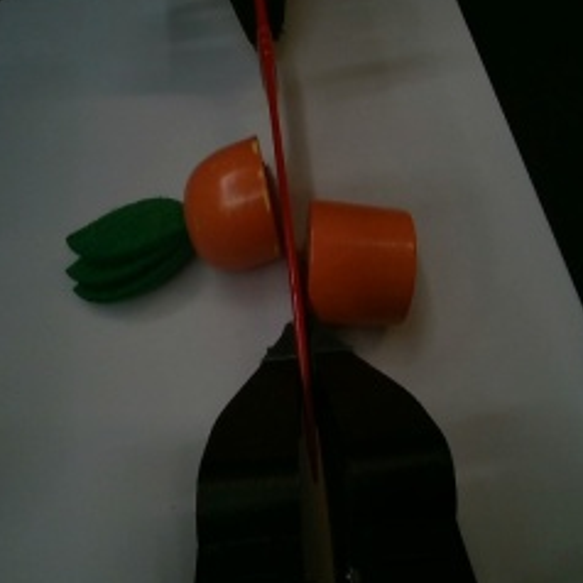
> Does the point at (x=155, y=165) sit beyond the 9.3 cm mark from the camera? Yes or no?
yes
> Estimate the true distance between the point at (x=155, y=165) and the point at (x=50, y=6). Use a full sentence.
As the crow flies, the point at (x=155, y=165) to the point at (x=50, y=6) is 9.6 cm.
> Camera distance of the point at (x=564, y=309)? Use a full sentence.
The camera sees the point at (x=564, y=309) at a depth of 16.0 cm.
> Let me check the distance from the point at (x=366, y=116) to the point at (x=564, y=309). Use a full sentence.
The 3D distance between the point at (x=366, y=116) and the point at (x=564, y=309) comes to 10.8 cm.
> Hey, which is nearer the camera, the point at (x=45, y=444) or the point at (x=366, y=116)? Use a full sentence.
Of the point at (x=45, y=444) and the point at (x=366, y=116), the lower depth value goes to the point at (x=45, y=444).
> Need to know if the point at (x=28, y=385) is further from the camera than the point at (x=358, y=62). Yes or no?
no
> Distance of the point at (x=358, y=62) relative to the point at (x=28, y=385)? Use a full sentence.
Measured in 3D, the distance from the point at (x=28, y=385) to the point at (x=358, y=62) is 18.2 cm.
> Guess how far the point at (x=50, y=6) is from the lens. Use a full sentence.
In this image, the depth of the point at (x=50, y=6) is roughly 19.9 cm.
